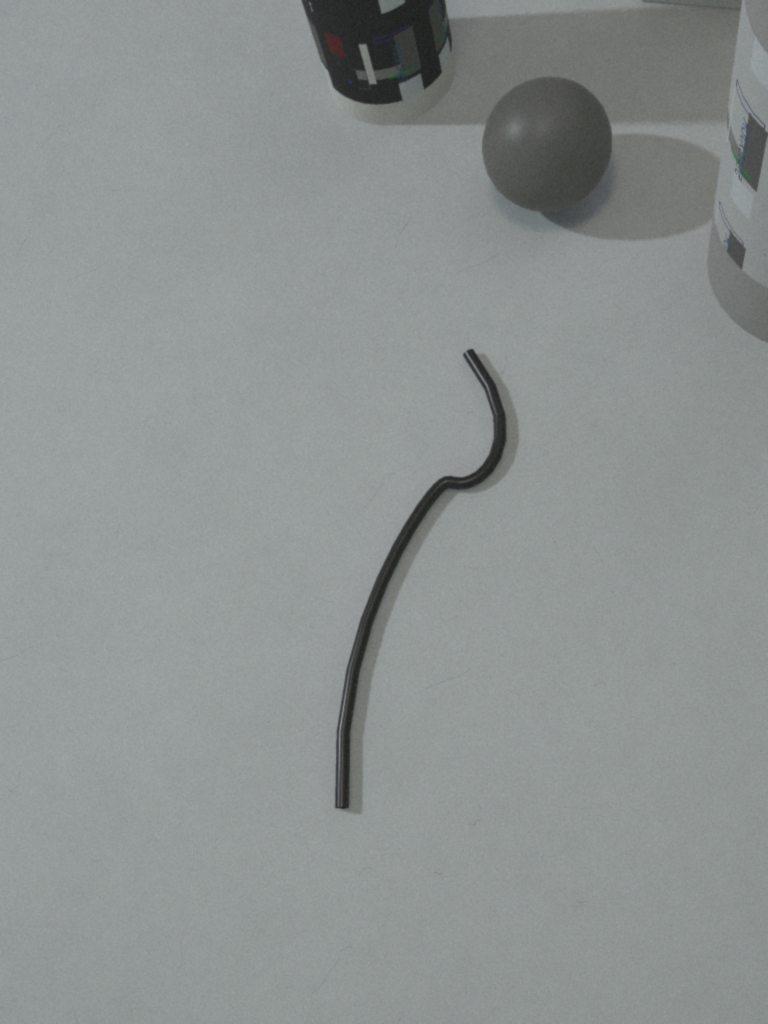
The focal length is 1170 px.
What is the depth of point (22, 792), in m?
0.48
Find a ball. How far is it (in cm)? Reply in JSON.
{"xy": [547, 144], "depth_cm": 48.8}
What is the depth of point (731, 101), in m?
0.41
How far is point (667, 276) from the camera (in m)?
0.51
